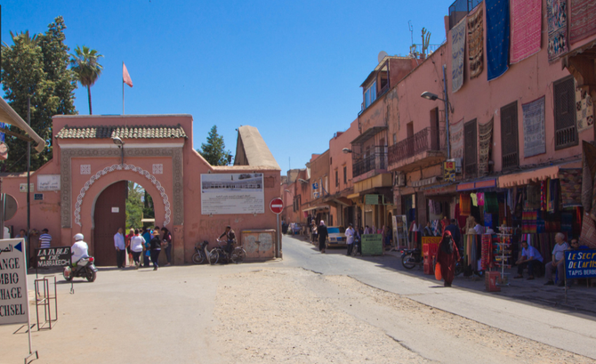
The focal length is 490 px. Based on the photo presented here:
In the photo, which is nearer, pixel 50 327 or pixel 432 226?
pixel 50 327

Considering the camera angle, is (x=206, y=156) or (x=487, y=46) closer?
(x=487, y=46)

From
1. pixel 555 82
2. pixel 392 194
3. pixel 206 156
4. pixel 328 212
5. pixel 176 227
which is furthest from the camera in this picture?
pixel 328 212

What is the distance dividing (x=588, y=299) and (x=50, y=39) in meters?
33.0

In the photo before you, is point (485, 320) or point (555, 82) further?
point (555, 82)

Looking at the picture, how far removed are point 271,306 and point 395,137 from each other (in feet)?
63.6

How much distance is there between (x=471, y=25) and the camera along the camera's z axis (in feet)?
62.3

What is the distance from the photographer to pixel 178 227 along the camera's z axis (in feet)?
68.8

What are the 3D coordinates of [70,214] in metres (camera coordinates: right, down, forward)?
(-9.54, 1.34, 20.72)

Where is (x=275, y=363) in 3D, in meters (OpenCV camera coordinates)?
(-0.27, 2.16, 5.88)

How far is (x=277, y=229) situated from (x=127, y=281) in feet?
25.2

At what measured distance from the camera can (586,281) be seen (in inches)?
478

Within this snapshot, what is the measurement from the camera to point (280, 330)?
7766 millimetres

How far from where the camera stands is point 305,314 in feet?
29.8

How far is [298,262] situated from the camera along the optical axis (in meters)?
20.3

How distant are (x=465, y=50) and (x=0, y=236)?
676 inches

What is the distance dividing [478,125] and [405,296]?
399 inches

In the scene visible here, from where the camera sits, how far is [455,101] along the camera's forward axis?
67.7 ft

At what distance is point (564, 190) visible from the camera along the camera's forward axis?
12062mm

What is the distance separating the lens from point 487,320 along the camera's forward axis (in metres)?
8.16

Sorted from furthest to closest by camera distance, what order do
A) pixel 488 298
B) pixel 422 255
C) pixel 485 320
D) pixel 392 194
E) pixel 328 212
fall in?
pixel 328 212 > pixel 392 194 > pixel 422 255 > pixel 488 298 > pixel 485 320

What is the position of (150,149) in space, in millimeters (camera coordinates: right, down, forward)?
(-6328, -1415, 21219)

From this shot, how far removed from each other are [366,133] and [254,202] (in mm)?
12005
